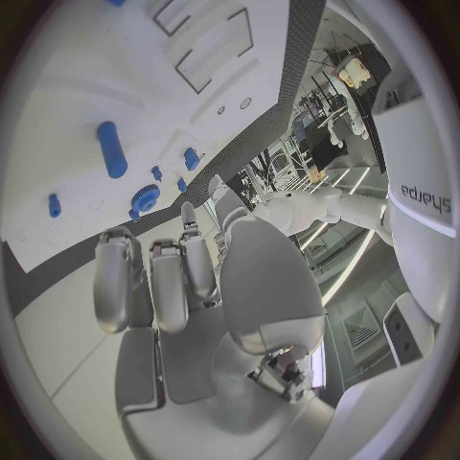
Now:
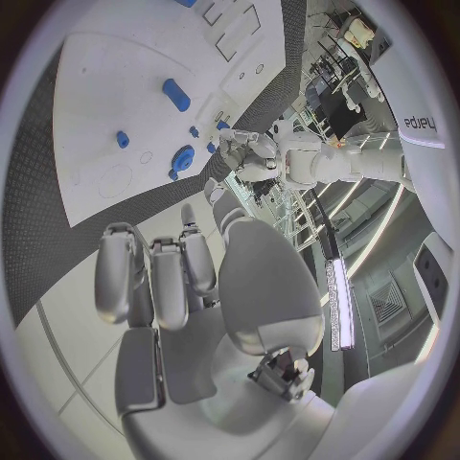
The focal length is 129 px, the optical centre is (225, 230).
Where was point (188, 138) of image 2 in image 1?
[150, 179]
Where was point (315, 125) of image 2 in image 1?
[298, 154]
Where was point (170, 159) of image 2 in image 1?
[129, 199]
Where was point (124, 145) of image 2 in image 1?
[55, 214]
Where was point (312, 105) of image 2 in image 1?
[297, 137]
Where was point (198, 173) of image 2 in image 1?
[168, 206]
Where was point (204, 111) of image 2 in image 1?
[169, 151]
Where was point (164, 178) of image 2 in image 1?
[124, 217]
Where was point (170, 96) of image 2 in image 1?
[102, 153]
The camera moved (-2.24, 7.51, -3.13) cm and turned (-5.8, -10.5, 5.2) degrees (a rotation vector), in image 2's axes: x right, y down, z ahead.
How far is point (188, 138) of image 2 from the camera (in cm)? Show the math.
In image 1: (150, 179)
Lens distortion: too large to triangulate
Depth ≈ 24.4 cm
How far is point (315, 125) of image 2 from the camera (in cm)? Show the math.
In image 1: (298, 154)
Lens distortion: too large to triangulate
Depth ≈ 289.4 cm
